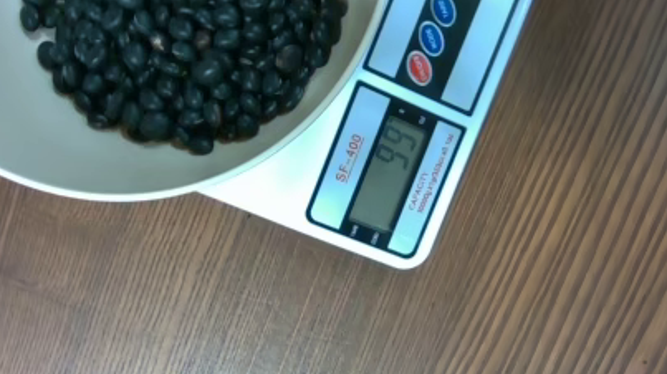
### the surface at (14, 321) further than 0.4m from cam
No

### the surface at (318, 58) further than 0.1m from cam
Yes

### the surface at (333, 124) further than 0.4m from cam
No

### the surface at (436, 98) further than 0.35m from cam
No

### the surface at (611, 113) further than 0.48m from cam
No

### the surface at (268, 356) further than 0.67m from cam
No

